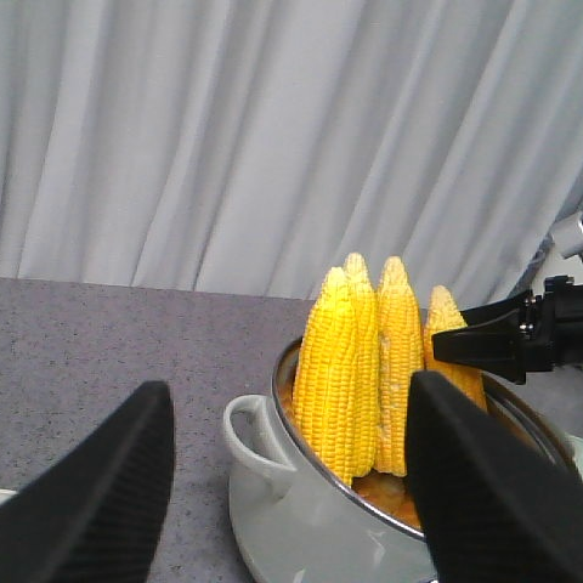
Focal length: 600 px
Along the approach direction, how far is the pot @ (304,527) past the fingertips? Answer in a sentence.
For the fingertips to be even with the pot @ (304,527), the arm must advance 0.187m.
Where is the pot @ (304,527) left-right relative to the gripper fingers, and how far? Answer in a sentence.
The left/right gap between the gripper fingers and the pot @ (304,527) measures 0.014m right.
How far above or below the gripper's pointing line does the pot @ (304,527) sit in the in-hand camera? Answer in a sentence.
On the wrist cam picture, the pot @ (304,527) is away from where the fingers aim, vertically, by 0.216m down.
